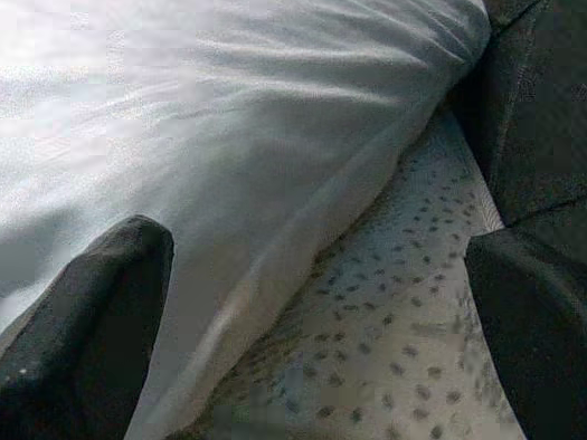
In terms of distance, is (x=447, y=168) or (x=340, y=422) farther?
(x=447, y=168)

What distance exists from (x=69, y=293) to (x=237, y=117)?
127 mm

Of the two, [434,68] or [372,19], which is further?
[434,68]

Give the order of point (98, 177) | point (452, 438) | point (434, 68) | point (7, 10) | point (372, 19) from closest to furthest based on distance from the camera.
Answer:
point (98, 177), point (7, 10), point (452, 438), point (372, 19), point (434, 68)

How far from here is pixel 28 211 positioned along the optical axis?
0.14 m

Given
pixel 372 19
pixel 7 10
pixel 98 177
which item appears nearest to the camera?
pixel 98 177

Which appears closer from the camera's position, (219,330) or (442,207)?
(219,330)

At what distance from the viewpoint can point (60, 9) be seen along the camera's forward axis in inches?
8.05

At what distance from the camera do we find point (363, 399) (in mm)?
246

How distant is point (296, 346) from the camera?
26.5 centimetres

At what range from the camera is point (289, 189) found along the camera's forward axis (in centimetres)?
19.1

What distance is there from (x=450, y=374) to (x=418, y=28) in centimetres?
25.0

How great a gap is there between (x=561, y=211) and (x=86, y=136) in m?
0.31

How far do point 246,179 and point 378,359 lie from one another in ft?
0.51

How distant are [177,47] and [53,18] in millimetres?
56

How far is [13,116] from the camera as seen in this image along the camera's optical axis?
15.7cm

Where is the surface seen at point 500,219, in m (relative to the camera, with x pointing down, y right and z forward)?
(0.000, 0.176, 0.392)

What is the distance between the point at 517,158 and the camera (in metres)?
0.39

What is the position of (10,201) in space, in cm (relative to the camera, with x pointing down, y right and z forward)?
(-0.6, -8.7, 13.9)

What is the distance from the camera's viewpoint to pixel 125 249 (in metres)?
0.08

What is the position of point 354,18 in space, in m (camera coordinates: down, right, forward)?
(-0.126, 0.038, 0.286)

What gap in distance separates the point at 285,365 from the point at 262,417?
0.104 ft

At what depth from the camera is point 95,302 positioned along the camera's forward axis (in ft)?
0.21
